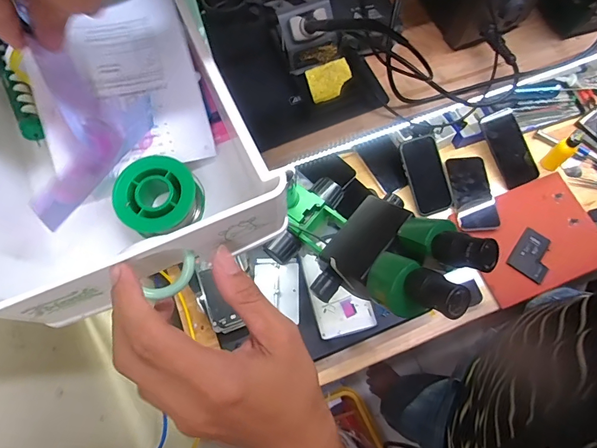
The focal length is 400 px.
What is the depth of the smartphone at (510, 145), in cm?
81.0
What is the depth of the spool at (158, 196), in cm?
28.0
